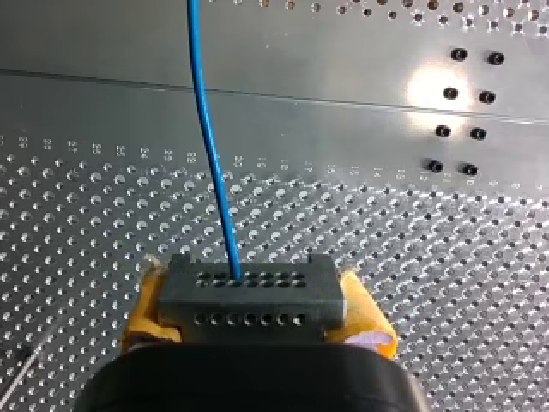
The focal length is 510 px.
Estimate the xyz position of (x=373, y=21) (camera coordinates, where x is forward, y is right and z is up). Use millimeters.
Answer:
(413, 76, 143)

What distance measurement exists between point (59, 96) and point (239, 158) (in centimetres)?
15.4

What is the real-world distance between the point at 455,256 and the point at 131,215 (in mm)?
292

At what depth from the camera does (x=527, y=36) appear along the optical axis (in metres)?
0.42

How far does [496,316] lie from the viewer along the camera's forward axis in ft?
1.63

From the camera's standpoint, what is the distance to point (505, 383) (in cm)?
52.0

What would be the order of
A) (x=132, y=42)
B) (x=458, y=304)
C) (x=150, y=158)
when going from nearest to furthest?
(x=132, y=42) → (x=150, y=158) → (x=458, y=304)

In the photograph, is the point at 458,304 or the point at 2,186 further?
the point at 458,304

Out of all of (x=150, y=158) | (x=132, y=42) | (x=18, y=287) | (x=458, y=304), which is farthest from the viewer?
(x=458, y=304)

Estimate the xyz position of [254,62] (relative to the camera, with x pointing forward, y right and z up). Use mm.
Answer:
(416, -16, 114)

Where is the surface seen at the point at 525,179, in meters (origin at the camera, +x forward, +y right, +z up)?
(0.460, 0.215, 0.022)

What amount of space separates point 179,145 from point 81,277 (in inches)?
6.00

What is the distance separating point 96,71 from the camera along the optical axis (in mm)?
409

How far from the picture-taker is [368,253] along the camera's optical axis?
0.47 metres

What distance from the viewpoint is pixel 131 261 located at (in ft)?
1.50

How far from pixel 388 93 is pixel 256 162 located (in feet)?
0.40

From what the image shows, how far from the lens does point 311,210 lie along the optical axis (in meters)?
0.46

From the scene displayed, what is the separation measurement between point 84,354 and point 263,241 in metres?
0.20

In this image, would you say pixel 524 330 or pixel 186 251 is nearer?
pixel 186 251

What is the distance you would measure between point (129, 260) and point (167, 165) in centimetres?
9.5

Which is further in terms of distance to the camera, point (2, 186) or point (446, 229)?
point (446, 229)

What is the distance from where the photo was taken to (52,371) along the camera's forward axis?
48.7 cm

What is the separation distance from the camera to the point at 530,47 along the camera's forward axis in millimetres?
428
